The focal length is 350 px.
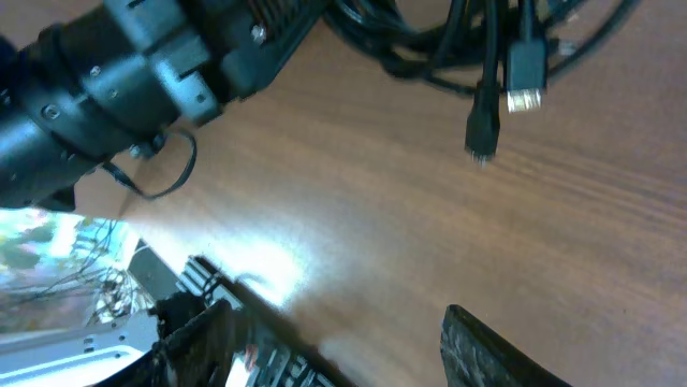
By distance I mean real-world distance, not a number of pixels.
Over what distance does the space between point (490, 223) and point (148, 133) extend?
35.3cm

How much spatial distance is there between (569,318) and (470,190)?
6.37 inches

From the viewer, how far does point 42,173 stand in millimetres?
149

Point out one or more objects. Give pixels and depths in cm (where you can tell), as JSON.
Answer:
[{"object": "smaller plug", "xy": [482, 127]}, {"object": "larger plug", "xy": [522, 83], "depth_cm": 15.0}]

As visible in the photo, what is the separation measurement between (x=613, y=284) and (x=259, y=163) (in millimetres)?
522

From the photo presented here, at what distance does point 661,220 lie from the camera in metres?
0.314

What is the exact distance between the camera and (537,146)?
38.5 cm

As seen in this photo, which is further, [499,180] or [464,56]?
[499,180]

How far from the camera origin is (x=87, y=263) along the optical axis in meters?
2.324

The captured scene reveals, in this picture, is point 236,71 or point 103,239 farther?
point 103,239

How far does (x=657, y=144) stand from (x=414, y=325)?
0.307 metres

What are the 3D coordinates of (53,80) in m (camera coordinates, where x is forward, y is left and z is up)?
(0.138, 0.115, 0.045)

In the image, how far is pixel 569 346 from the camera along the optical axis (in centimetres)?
33.1

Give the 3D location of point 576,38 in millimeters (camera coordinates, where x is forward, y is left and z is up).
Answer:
(387, -265, 174)

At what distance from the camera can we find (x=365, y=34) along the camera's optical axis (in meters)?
0.181

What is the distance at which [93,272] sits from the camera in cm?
236.1

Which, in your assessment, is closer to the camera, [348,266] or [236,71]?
[236,71]

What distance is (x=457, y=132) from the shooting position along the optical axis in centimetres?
43.8
